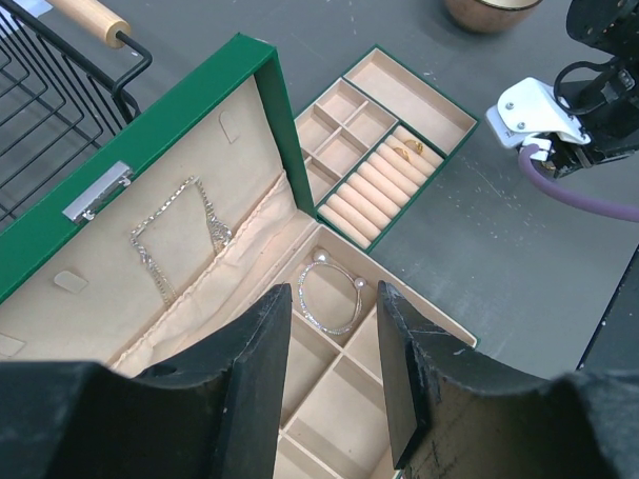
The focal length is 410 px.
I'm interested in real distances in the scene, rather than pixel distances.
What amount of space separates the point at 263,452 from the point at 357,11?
0.561 metres

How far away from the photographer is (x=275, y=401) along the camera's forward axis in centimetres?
10.9

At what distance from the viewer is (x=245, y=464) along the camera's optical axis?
0.251 feet

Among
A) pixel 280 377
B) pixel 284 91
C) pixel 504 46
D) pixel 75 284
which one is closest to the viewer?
pixel 280 377

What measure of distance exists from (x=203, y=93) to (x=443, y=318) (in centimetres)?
25.1

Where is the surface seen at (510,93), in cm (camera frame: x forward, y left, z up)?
(33.4, -15.7, 12.1)

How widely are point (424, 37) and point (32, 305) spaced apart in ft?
1.698

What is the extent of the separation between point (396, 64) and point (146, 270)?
0.376 m

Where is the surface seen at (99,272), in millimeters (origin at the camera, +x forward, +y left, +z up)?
(220, 117, -17)

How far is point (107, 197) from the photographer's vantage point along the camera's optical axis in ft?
0.588

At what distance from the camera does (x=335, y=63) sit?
49.8cm

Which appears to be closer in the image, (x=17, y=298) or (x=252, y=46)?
(x=17, y=298)

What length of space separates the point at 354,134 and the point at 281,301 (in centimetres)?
34.7

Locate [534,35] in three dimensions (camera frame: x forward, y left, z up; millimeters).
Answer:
(545, -291, 277)

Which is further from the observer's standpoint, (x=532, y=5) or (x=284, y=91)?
(x=532, y=5)

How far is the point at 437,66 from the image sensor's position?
51.0 centimetres

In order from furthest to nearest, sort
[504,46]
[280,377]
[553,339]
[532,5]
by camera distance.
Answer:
[504,46]
[532,5]
[553,339]
[280,377]

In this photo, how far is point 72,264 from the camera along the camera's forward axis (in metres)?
0.203

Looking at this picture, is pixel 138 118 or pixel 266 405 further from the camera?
pixel 138 118

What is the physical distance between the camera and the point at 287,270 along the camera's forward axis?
1.193 feet

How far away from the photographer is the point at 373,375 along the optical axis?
0.355 meters

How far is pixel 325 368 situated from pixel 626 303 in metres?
0.324

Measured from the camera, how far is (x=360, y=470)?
34.2cm
